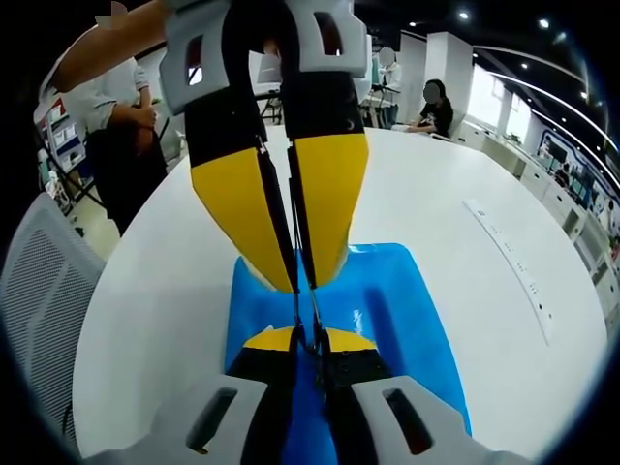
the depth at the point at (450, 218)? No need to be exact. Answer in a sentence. In camera coordinates, the point at (450, 218) has a depth of 26 cm.
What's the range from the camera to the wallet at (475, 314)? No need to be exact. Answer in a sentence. I can't tell, because I don't see any wallet.
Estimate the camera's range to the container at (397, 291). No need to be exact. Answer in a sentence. The z-distance from the camera to the container at (397, 291) is 14 cm.
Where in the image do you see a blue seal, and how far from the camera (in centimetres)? I don't see the blue seal anywhere in the frame.
